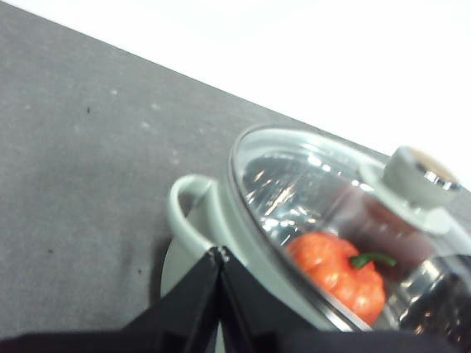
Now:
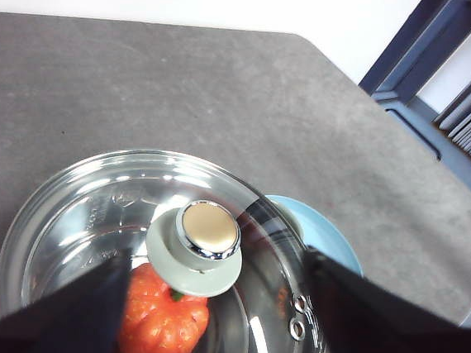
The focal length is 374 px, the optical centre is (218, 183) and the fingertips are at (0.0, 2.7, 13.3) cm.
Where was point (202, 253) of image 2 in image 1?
[426, 175]
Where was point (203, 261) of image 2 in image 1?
[425, 184]
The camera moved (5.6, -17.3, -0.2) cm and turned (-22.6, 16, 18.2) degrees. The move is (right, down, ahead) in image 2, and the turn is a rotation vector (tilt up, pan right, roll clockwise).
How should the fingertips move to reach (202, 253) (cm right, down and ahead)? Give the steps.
In image 1: (426, 175)
Lens distortion: small
Without the rotation = (426, 175) rotated by (22.6, -16, -18.2) degrees = (285, -23)
Shift in y = -23 − 253 = -276 px
Pixels from centre = -23 − 183 = -206 px
Depth = (focal length × move down − pixels from centre × move ahead) / shift = (374 × (-17.3) − (-206) × (-0.2)) / (-276) = (-6470.2 − 41.2) / (-276) = -6511.4 / (-276) = 23.6 cm
Right of the camera = (x − centre x) × depth / focal length = (202 − 218) × 23.6 / 374 = -1.0 cm
Down from the camera = (y − centre y) × depth / focal length = (253 − 183) × 23.6 / 374 = 4.4 cm
From the fingertips = (right, down, depth) − fingertips = (-1.0, 4.4, 23.6) − (0.0, 2.7, 13.3) = (-1.0, 1.7, 10.3) cm
Is that point where the fingertips would close? no
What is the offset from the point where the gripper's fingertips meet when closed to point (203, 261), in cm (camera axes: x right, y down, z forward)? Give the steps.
In image 1: (425, 184)
Lens distortion: small
Without the rotation = (425, 184) rotated by (22.6, -16, -18.2) degrees = (286, -13)
Shift in y = -13 − 261 = -274 px
Pixels from centre = -13 − 183 = -196 px
Depth = (focal length × move down − pixels from centre × move ahead) / shift = (374 × (-17.3) − (-196) × (-0.2)) / (-274) = (-6470.2 − 39.2) / (-274) = -6509.4 / (-274) = 23.8 cm
Right of the camera = (x − centre x) × depth / focal length = (203 − 218) × 23.8 / 374 = -1.0 cm
Down from the camera = (y − centre y) × depth / focal length = (261 − 183) × 23.8 / 374 = 5.0 cm
From the fingertips = (right, down, depth) − fingertips = (-1.0, 5.0, 23.8) − (0.0, 2.7, 13.3) = (-1.0, 2.3, 10.5) cm
Is that point where the fingertips would close? no
